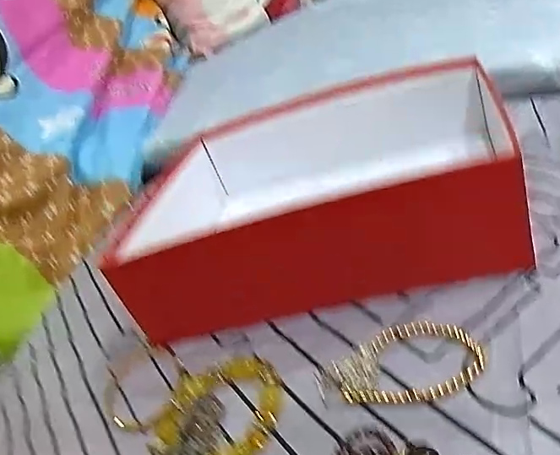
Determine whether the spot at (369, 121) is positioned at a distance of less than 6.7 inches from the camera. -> No
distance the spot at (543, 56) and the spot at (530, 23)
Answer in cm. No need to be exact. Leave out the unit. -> 15
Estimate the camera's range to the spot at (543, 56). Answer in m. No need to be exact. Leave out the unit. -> 0.41
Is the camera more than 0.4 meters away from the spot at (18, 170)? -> Yes
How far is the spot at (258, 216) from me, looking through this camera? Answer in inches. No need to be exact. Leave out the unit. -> 10
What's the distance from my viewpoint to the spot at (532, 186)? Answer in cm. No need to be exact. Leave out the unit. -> 30
